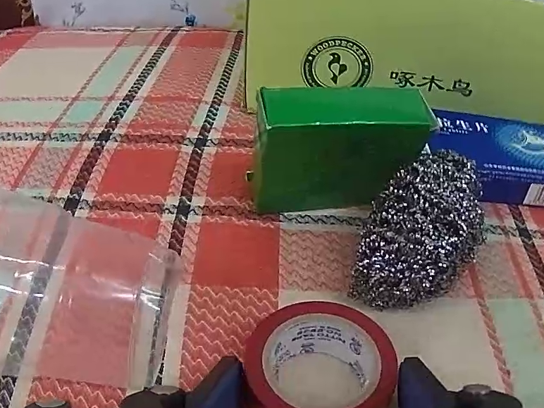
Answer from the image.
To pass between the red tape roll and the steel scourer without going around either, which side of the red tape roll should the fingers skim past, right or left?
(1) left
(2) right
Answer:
(2) right
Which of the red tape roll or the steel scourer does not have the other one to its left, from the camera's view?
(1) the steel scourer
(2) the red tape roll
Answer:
(2) the red tape roll
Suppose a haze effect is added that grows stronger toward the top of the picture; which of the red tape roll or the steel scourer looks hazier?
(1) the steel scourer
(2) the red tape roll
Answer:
(1) the steel scourer
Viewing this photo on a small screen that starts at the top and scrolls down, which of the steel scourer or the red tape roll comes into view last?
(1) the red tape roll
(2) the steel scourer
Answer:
(1) the red tape roll
